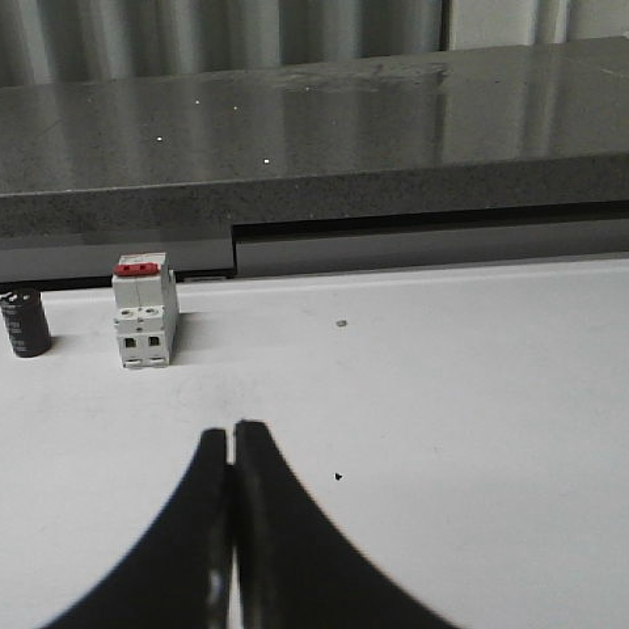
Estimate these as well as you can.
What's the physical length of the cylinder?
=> 5.3 centimetres
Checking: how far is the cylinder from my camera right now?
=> 48.7 centimetres
